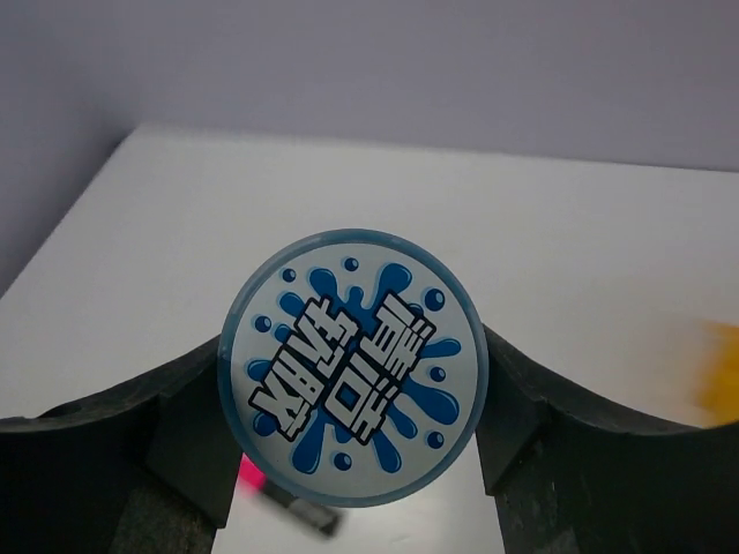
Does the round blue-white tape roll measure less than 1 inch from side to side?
No.
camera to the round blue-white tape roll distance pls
4.0 inches.
